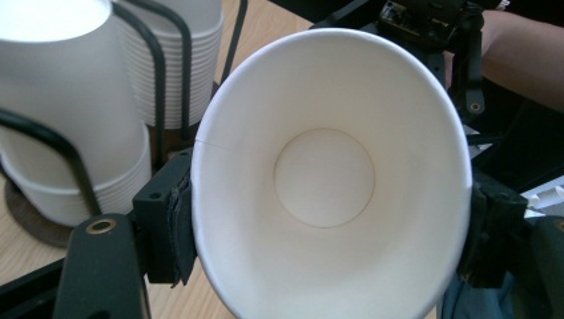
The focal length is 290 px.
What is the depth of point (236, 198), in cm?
9.2
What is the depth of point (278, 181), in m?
0.122
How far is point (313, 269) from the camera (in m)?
0.091
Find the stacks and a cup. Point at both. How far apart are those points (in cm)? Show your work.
Stacks: pixel (73, 133), depth ≈ 13.2 cm
Cup: pixel (326, 180), depth ≈ 11.9 cm
Gap in the image plane ≈ 11.6 cm
Depth gap = 13.2 - 11.9 = 1.3 cm
Straight-line distance = √(gap in the image plane² + depth gap²) = √(11.6² + 1.3²) = 11.7 cm
